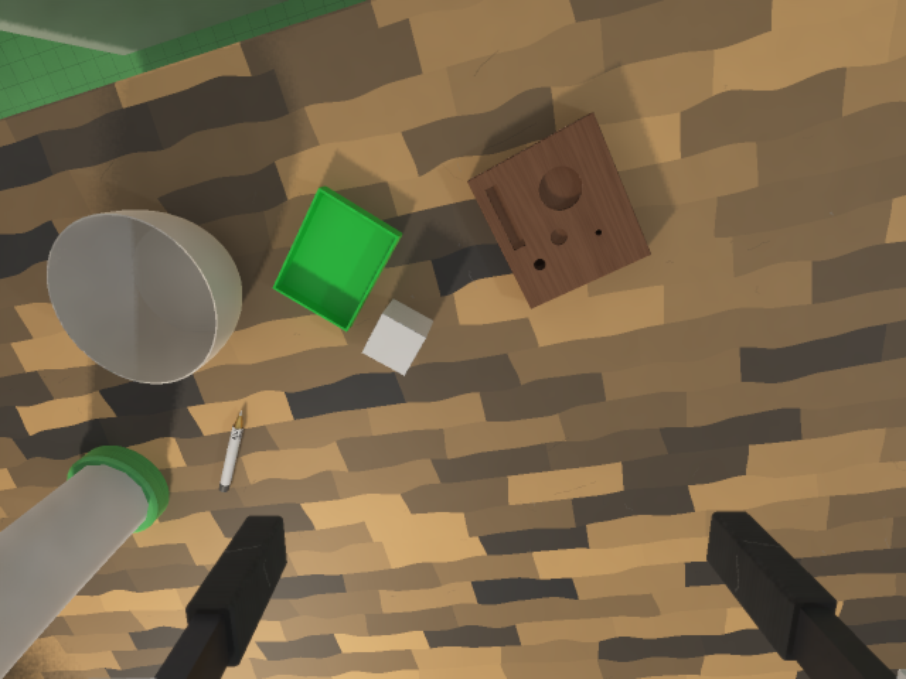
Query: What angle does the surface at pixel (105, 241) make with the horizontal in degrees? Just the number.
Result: 72
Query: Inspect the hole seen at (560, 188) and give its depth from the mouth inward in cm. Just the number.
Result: 0.5
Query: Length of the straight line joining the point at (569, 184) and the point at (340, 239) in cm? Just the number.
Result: 16.7
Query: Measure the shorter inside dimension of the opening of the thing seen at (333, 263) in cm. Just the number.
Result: 6.1
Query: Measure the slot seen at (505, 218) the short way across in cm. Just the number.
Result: 0.9
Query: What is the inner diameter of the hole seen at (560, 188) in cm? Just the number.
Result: 2.8
